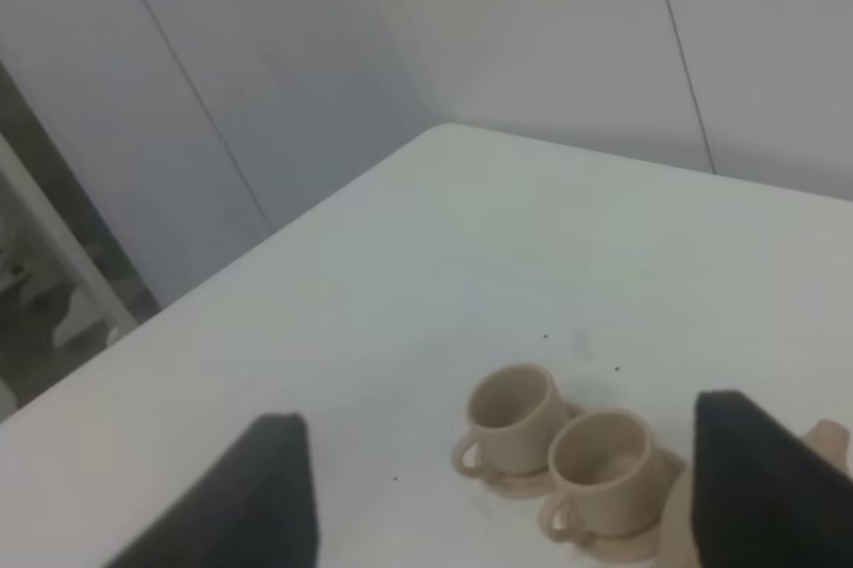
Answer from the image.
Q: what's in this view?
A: A wrist camera view of a white table with small beige cups on saucers and another beige piece partly hidden by the right gripper finger.
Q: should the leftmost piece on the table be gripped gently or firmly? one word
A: Gently
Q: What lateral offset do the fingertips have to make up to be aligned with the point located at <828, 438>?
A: Right 1.6 inches.
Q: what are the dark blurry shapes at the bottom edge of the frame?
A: gripper fingers
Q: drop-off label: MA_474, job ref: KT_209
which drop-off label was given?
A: The drop-off label is MA_474.
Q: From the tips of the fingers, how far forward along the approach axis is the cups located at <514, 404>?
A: 13.9 inches.
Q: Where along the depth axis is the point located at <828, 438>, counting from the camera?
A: 4.3 inches.
